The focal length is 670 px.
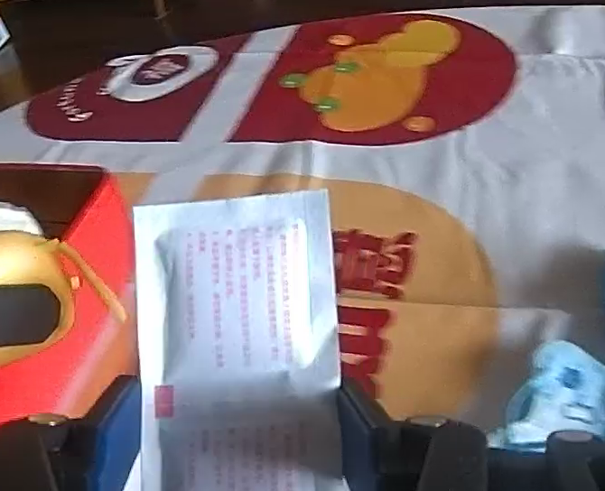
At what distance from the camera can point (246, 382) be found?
14.1cm

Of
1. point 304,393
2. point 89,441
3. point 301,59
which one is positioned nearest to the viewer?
point 89,441

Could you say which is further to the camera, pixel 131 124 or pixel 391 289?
pixel 131 124

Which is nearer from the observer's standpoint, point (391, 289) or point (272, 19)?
point (391, 289)

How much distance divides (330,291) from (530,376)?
19.4cm

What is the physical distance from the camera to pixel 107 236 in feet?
1.270

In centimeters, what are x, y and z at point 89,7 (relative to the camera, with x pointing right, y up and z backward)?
(-71.7, 81.7, -212.9)

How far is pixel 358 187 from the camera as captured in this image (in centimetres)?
44.5

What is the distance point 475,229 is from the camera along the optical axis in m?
0.398

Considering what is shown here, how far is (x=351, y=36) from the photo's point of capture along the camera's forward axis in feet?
1.992

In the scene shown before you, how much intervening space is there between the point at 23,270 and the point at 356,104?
365 mm

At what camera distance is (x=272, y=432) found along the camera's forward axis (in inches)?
5.39

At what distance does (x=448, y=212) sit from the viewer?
0.413 m

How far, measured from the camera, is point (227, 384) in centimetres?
14.1

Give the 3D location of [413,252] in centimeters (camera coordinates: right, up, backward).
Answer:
(6.5, -0.4, -39.3)

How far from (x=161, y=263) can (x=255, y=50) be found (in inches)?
19.78

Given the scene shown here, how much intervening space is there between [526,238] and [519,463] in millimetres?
312

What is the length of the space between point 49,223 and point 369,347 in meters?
0.243

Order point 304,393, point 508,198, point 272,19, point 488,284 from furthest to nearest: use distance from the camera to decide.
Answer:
point 272,19, point 508,198, point 488,284, point 304,393

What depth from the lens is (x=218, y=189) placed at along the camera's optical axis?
1.535 ft

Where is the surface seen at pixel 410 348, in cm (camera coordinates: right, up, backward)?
(5.5, -5.3, -34.0)

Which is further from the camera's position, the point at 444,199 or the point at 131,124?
the point at 131,124

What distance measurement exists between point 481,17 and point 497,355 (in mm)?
391
